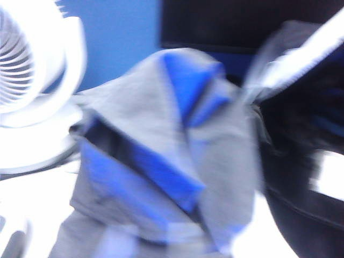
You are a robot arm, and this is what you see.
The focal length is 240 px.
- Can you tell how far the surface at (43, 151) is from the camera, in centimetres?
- 40.2 centimetres.
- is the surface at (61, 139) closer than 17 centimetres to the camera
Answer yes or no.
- No.
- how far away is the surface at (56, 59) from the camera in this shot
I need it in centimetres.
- 38.2 centimetres.
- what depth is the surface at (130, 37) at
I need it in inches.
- 22.6 inches.
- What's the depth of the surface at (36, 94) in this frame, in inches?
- 14.3 inches.
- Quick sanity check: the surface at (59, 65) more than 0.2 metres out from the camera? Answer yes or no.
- Yes.
